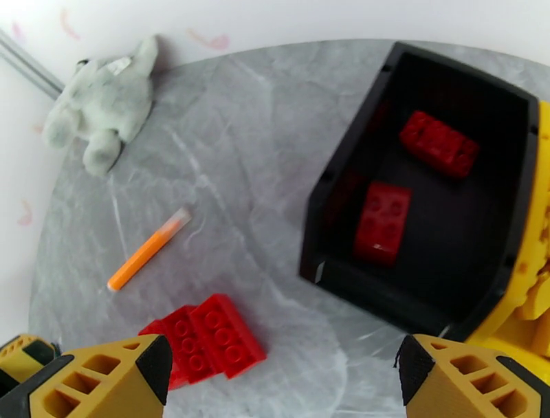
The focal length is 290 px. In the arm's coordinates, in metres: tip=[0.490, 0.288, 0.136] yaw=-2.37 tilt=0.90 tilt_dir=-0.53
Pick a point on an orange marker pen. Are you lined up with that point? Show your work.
Orange marker pen: pixel (148, 249)
Where the gripper would land if it went straight down: (338, 335)
Offset right in the picture ≈ -0.182 m
Offset up in the picture ≈ 0.078 m
Picture right, in the arm's axes = (cos(yaw), sin(yaw)) = (cos(-2.37), sin(-2.37)) = (-0.717, -0.697)
Picture up, in the arm's axes = (-sin(yaw), cos(yaw)) = (0.697, -0.717)
Move = offset right × picture right + offset up × picture up = -0.182 × (-0.717, -0.697) + 0.078 × (0.697, -0.717) = (0.185, 0.071) m
New position = tip + move = (0.490, 0.288) + (0.185, 0.071) = (0.675, 0.359) m
Length of the move = √(0.185² + 0.071²) = 0.198 m
Lined up (within 0.02 m)? 0.198 ≥ 0.02, so no
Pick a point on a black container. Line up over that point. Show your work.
Black container: pixel (344, 183)
Where the gripper would land if it went straight down: (338, 335)
Offset right in the picture ≈ 0.017 m
Offset up in the picture ≈ 0.088 m
Picture right, in the arm's axes = (cos(yaw), sin(yaw)) = (cos(-2.37), sin(-2.37)) = (-0.717, -0.697)
Picture up, in the arm's axes = (-sin(yaw), cos(yaw)) = (0.697, -0.717)
Move = offset right × picture right + offset up × picture up = 0.017 × (-0.717, -0.697) + 0.088 × (0.697, -0.717) = (0.049, -0.075) m
New position = tip + move = (0.490, 0.288) + (0.049, -0.075) = (0.539, 0.213) m
Length of the move = √(0.049² + (-0.075)²) = 0.090 m
Lined up before the move (within 0.02 m)? 0.090 ≥ 0.02, so no
